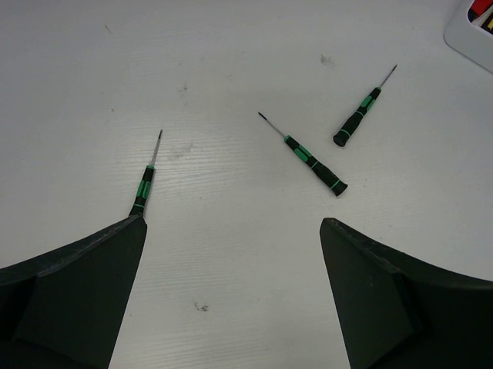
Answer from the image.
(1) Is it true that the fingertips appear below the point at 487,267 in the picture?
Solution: No.
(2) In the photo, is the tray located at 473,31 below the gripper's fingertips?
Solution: No.
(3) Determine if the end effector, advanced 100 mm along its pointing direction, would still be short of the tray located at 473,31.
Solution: yes
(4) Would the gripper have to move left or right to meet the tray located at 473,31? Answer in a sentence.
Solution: To line up with the tray located at 473,31, the gripper must shift right.
